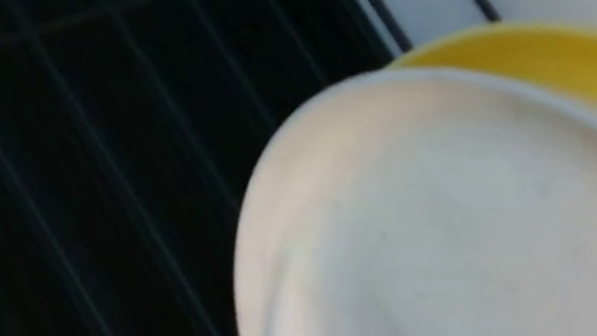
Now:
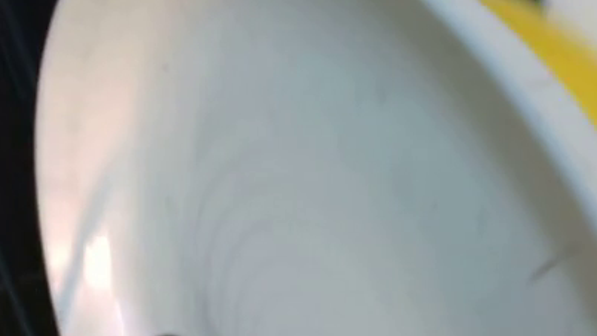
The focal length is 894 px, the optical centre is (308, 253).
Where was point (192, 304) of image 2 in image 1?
[377, 328]
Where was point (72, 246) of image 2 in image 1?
[265, 293]
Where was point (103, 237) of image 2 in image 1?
[289, 280]
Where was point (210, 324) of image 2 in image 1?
out of view
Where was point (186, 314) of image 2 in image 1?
out of view
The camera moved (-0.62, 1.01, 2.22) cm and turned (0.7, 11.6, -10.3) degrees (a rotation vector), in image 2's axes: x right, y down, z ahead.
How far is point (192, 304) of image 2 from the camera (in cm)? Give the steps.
Match in image 1: (377, 328)
Lens distortion: small
Corrected for the turn = (377, 328) rotated by (-0.7, -11.6, 10.3) degrees = (181, 334)
Parallax in y = 334 - 304 = 30 px
Pixels from centre = 334 - 253 = 81 px
Depth = (focal length * move down - pixels from centre * move ahead) / parallax = (894 * 1.01 - 81 * 2.22) / 30 = (902.94 - 179.82) / 30 = 723.12 / 30 = 24.1 cm
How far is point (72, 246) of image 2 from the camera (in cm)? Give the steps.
Match in image 1: (265, 293)
Lens distortion: small
Corrected for the turn = (265, 293) rotated by (-0.7, -11.6, 10.3) degrees = (72, 280)
Parallax in y = 280 - 246 = 34 px
Pixels from centre = 280 - 253 = 27 px
Depth = (focal length * move down - pixels from centre * move ahead) / parallax = (894 * 1.01 - 27 * 2.22) / 34 = (902.94 - 59.94) / 34 = 843 / 34 = 24.8 cm
